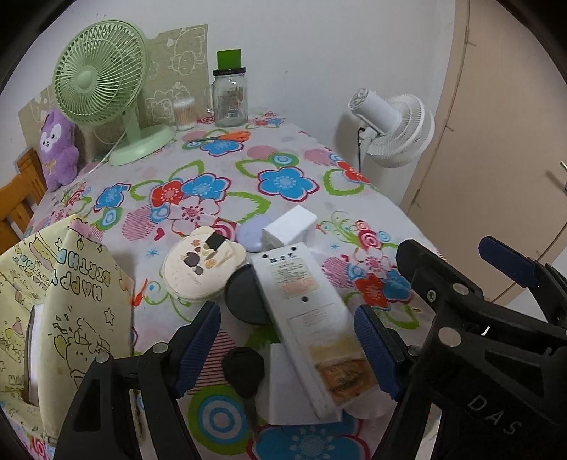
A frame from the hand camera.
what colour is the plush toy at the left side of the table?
purple

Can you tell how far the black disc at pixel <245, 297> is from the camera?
16.3 cm

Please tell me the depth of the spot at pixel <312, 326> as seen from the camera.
11.9 cm

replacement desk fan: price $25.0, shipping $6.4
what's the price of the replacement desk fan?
$25.0

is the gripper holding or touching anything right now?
The black fingers are around a white, bottle-like item with printed text, but it's not clear whether they're touching it.

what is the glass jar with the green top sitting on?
The jar is on the table with the floral cloth.

